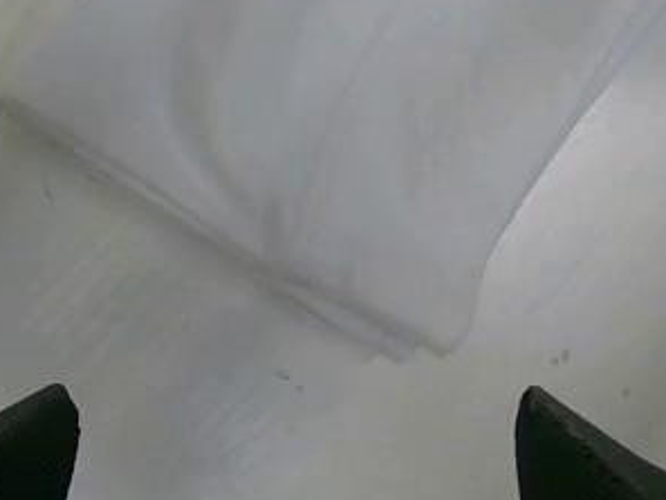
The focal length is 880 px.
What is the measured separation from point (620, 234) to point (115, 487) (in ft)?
0.740

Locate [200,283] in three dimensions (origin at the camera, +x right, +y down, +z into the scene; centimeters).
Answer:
(-4.4, 1.2, 29.5)

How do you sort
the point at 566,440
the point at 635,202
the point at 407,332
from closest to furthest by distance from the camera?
the point at 566,440 < the point at 407,332 < the point at 635,202

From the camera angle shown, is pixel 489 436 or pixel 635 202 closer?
pixel 489 436

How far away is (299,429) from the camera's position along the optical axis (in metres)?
0.313

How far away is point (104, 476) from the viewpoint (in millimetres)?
284

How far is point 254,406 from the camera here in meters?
0.305

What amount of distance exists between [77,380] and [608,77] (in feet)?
0.780

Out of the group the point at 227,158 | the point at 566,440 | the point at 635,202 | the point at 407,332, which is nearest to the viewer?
the point at 566,440

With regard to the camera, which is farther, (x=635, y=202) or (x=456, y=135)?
(x=635, y=202)

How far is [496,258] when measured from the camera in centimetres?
34.4

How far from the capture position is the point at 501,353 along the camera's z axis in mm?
347

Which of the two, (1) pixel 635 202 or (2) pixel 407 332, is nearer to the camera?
(2) pixel 407 332

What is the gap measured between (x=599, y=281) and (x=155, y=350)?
0.187 metres

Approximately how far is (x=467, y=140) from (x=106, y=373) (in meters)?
0.156

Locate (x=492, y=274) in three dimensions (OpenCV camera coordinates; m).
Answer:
(0.062, 0.010, 0.344)

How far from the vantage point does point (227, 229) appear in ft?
0.978

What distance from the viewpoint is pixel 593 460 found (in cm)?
10.7

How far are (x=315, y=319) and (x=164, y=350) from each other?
0.180 feet

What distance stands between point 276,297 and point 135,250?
0.052 m

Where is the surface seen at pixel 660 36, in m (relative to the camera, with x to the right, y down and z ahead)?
(0.136, -0.088, 0.372)

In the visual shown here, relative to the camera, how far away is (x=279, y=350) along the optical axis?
308 millimetres

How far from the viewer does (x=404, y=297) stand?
327 mm
